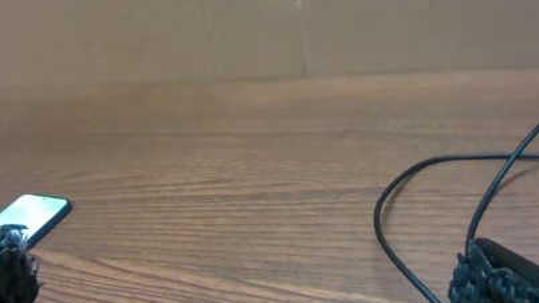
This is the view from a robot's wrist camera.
Estimate how far from the lens the phone located at (18, 220) is. Use a full sentence.
The distance from the camera to the phone located at (18, 220) comes out to 44.2 centimeters.

Sideways distance, fingertips to the phone located at (18, 220)? Answer in a sentence.
In the left-right direction, the phone located at (18, 220) is displaced from the claw by 24.3 centimeters left.

